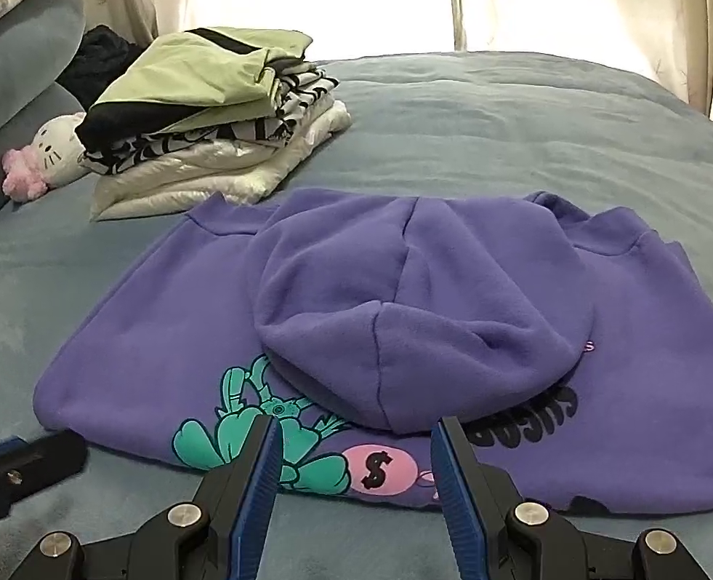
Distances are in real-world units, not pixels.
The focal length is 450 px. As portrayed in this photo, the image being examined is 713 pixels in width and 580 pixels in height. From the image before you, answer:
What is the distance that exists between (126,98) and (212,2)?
4.324 ft

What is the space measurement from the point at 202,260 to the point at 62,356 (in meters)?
0.180

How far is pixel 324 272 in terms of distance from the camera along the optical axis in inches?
13.56

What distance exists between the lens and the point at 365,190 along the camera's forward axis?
593 millimetres

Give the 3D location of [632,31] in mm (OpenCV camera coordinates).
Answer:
(1029, -979, 1209)

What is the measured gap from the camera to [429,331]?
280 mm

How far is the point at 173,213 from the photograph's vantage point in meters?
0.612

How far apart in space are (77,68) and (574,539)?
176.0 cm

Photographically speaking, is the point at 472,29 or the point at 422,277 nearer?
the point at 422,277

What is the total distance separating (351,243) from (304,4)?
1555 millimetres

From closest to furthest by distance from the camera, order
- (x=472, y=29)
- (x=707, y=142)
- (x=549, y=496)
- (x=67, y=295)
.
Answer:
(x=549, y=496) < (x=67, y=295) < (x=707, y=142) < (x=472, y=29)

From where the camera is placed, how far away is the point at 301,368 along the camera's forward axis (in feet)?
0.960

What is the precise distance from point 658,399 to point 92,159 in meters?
0.782

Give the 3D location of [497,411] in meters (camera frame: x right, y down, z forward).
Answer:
(0.094, 0.080, 0.276)

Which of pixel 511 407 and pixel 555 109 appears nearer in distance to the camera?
pixel 511 407

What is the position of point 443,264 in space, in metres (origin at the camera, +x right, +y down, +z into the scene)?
(0.073, -0.021, 0.365)

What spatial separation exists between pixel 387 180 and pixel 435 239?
252 mm

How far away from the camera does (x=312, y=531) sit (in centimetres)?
24.7

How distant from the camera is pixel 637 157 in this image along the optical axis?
618 millimetres

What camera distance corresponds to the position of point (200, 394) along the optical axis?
1.031ft

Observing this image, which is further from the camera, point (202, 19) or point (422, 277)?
point (202, 19)

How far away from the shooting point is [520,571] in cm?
6.7

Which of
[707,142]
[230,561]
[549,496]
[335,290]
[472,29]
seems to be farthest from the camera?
[472,29]
